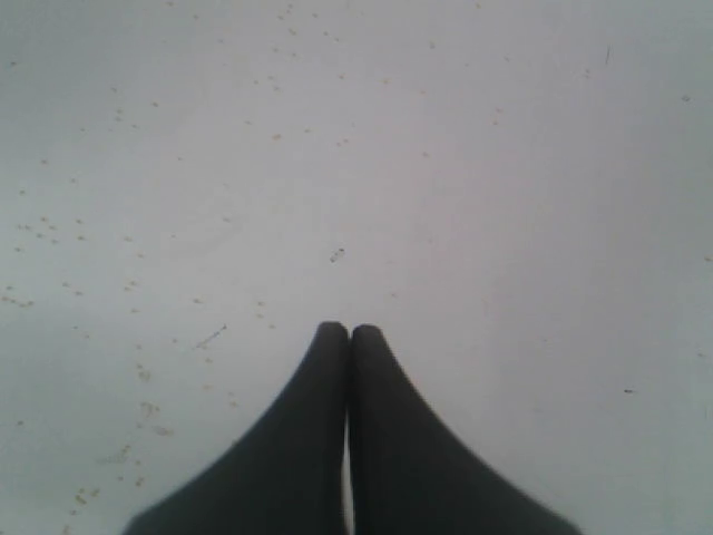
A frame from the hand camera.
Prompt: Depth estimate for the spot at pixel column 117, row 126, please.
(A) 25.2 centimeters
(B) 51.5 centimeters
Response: (A) 25.2 centimeters

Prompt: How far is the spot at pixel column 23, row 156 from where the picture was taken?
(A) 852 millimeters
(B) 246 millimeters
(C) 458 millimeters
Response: (B) 246 millimeters

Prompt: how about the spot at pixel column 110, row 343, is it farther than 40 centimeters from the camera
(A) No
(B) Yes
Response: (A) No

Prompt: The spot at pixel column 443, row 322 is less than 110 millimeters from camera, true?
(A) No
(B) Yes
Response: (A) No

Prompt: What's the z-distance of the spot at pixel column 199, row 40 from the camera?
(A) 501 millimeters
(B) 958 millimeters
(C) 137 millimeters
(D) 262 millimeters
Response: (D) 262 millimeters

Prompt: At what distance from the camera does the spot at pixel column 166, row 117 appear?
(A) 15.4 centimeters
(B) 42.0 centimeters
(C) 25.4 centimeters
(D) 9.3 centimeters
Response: (C) 25.4 centimeters

